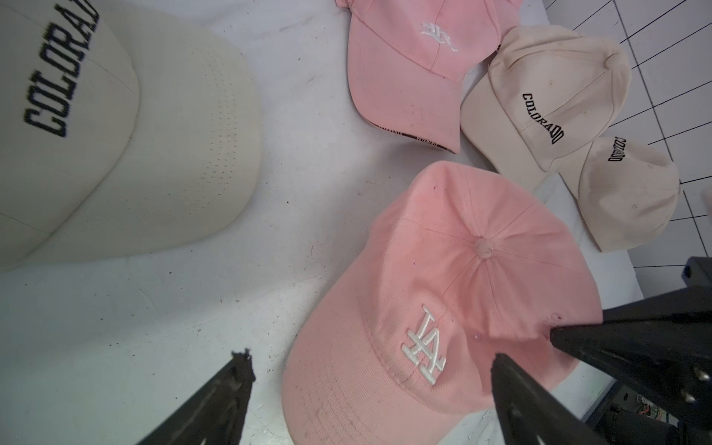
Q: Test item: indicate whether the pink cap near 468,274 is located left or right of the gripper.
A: right
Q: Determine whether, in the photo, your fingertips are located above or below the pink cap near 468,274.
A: below
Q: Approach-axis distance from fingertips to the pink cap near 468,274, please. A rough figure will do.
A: 10 centimeters
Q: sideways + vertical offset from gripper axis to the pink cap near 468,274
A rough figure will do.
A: 8 centimeters right, 4 centimeters down
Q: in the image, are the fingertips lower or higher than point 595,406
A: higher
